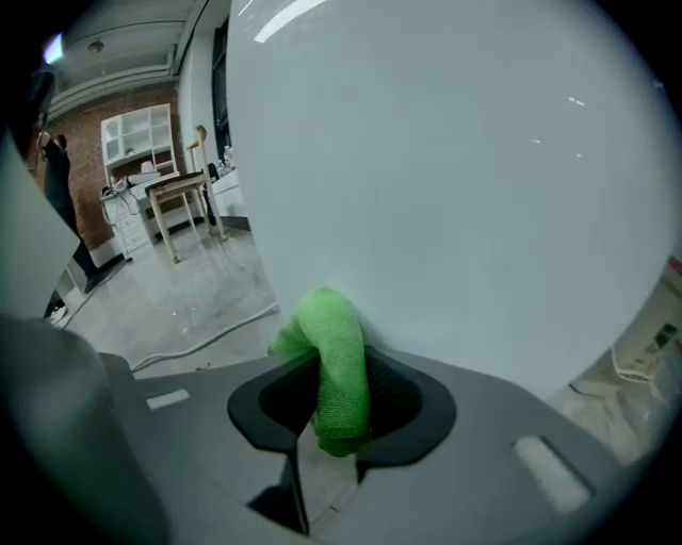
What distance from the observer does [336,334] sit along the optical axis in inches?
3.74

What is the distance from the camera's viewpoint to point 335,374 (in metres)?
0.084

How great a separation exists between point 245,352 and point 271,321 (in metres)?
0.075

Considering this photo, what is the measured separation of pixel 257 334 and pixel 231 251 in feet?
1.849

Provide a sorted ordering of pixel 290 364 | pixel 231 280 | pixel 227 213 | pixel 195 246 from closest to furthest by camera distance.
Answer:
pixel 290 364, pixel 231 280, pixel 195 246, pixel 227 213

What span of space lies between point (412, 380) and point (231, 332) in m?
0.335

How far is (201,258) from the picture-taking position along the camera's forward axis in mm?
634

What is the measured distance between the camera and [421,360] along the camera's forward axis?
75mm

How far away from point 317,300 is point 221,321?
326mm

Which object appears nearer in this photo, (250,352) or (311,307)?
(311,307)

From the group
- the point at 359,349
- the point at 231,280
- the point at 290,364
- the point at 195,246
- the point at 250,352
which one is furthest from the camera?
the point at 195,246

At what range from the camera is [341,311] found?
10.2cm

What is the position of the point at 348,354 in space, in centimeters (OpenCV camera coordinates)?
(0.4, 5.1, 8.9)

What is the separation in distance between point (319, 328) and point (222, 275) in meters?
0.546

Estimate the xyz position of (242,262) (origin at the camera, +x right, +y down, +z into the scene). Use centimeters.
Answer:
(-37.2, -2.8, 54.0)

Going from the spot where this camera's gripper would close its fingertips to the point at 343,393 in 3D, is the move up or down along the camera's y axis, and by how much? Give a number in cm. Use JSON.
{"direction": "down", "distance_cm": 2.1}

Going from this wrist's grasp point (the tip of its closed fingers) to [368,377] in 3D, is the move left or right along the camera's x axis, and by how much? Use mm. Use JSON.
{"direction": "right", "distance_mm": 23}

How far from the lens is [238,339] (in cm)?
25.7

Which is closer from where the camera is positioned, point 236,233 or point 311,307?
point 311,307

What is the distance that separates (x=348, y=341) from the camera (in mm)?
94

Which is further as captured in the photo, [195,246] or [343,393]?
[195,246]

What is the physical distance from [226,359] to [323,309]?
25.8 centimetres

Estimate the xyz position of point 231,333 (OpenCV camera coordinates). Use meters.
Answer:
(-0.218, 0.126, 0.267)

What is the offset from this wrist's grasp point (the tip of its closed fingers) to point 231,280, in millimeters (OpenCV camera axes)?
(-338, -19, 335)

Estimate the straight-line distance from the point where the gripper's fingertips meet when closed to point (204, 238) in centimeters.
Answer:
134.5

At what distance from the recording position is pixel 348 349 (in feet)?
0.298

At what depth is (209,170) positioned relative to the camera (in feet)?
3.726
